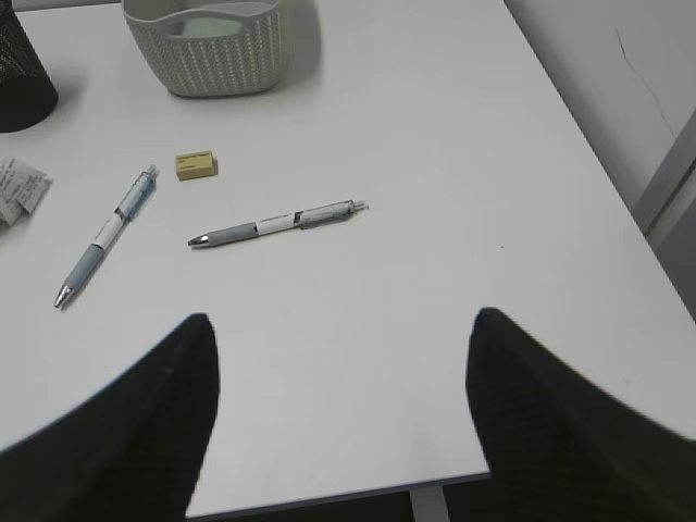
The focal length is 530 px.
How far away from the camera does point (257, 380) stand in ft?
1.161

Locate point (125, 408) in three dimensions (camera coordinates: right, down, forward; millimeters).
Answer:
(-34, 25, 81)

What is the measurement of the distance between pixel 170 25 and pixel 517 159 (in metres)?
0.324

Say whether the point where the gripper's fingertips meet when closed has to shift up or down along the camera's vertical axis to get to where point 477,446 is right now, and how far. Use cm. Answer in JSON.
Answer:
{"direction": "down", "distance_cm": 9.9}

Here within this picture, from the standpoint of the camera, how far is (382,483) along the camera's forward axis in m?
0.315

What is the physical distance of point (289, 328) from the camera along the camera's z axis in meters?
0.376

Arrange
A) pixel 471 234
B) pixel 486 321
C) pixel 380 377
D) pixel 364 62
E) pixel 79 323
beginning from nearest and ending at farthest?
pixel 486 321, pixel 380 377, pixel 79 323, pixel 471 234, pixel 364 62

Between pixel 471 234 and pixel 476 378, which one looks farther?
pixel 471 234

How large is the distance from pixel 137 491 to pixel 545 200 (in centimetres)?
42.0

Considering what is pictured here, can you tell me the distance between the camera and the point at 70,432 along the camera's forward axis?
0.075m

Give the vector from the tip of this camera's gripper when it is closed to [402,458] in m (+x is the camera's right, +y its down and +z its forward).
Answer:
(0.033, 0.106, 0.202)

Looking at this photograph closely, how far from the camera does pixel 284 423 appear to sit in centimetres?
33.6

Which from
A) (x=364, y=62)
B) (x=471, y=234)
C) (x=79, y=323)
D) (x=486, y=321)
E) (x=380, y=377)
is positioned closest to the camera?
(x=486, y=321)

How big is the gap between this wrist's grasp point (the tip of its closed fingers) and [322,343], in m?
0.253

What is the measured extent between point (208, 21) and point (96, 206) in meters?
0.191

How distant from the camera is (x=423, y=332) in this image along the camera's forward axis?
37.3cm

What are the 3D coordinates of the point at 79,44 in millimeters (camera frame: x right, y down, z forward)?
(-299, -218, 595)

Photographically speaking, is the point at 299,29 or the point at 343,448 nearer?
the point at 343,448

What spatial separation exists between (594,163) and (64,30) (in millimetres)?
583

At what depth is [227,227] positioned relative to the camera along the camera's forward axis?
0.433 meters

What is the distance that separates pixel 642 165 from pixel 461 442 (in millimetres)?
301

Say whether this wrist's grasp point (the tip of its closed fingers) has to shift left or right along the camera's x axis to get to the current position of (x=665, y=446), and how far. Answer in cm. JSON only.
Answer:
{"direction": "right", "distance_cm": 4.2}

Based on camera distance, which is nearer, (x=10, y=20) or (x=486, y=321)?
(x=486, y=321)

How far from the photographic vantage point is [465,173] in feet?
1.524

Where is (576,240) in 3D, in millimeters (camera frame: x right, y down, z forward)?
(177, 0, 418)

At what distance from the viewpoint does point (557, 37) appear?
22.71 inches

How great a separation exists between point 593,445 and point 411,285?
0.326m
